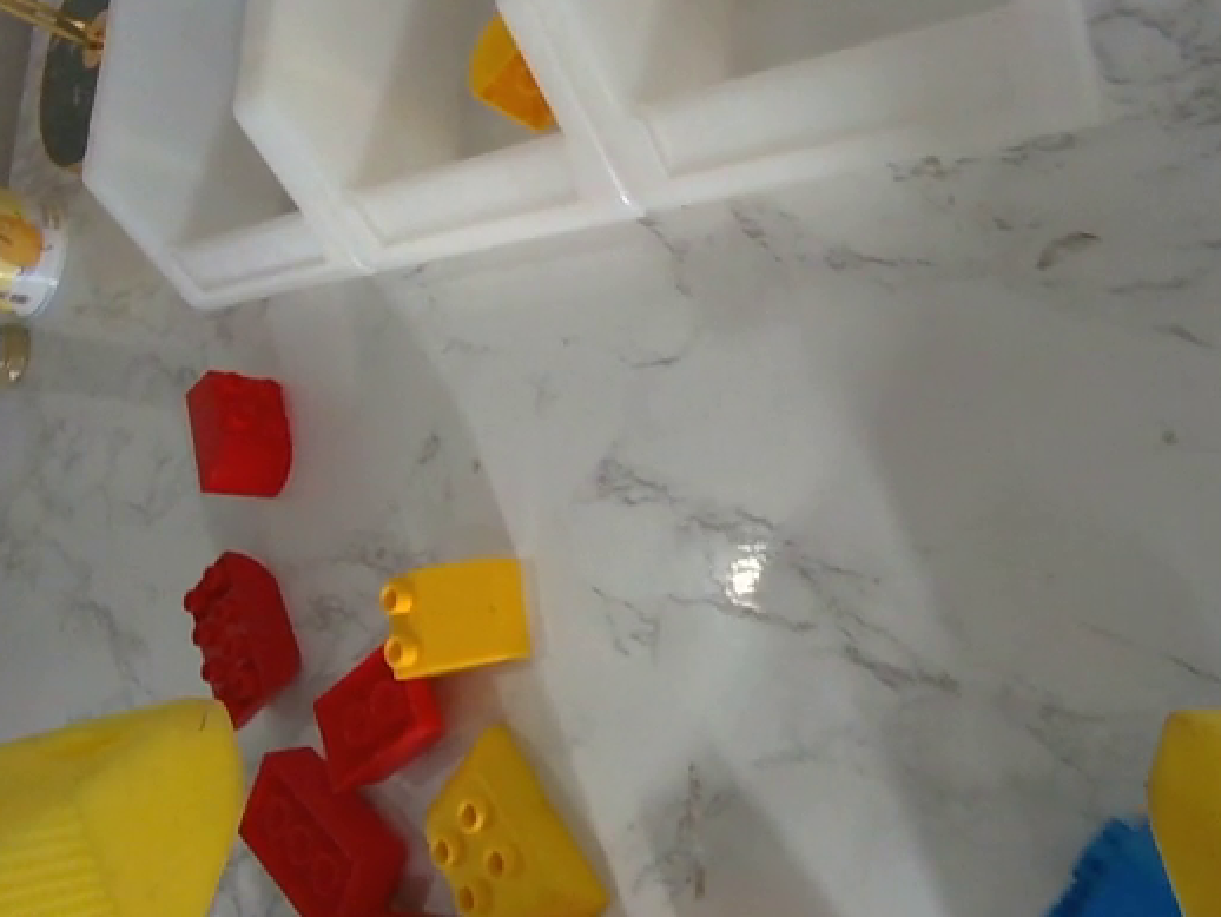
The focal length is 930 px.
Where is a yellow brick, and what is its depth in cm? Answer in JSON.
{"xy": [526, 885], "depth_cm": 25.7}
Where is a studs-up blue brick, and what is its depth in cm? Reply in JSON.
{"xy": [1118, 908], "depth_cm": 16.4}
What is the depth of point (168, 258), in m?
0.379
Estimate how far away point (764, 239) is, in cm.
26.8
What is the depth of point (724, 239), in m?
0.276
